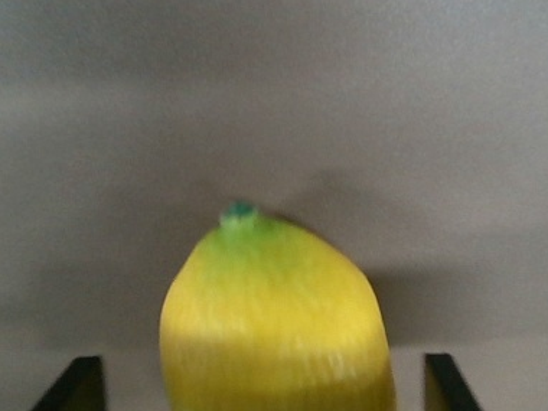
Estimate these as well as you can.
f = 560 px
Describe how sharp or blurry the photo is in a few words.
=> Somewhat blurry and grainy
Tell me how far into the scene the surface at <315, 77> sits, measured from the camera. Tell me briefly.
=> The surface at <315, 77> is at a depth of 14.7 centimetres.
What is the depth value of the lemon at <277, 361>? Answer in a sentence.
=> The distance between the camera and the lemon at <277, 361> comes out to 13.1 centimetres.
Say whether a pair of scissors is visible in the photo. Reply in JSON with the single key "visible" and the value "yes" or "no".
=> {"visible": "no"}
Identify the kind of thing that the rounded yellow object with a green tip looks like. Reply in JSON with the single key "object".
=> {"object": "a fruit, possibly a lemon"}
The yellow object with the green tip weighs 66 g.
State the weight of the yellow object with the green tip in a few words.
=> 66 g
